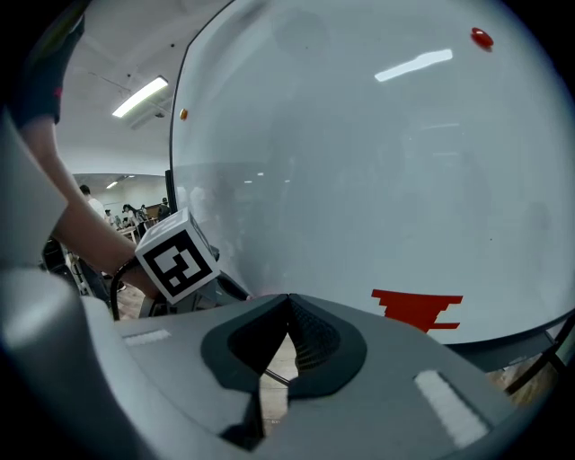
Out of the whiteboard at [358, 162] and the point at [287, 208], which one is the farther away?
point at [287, 208]

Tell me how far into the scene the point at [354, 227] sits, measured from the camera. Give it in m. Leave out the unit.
0.127

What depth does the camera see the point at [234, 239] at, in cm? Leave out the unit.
22.9

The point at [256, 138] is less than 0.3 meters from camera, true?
Yes

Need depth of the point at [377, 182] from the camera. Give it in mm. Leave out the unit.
106

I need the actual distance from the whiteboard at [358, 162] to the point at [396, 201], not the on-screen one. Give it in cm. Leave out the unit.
4.9

